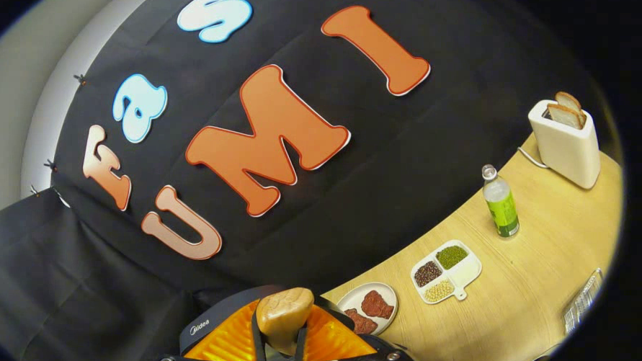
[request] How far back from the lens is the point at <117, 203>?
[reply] Approximately 605 millimetres
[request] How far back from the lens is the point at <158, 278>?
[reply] Approximately 719 millimetres
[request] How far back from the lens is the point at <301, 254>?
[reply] Approximately 677 millimetres
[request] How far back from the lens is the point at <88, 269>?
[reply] Approximately 479 millimetres
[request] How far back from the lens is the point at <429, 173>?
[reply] Approximately 596 millimetres
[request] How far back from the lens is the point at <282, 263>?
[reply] Approximately 690 millimetres
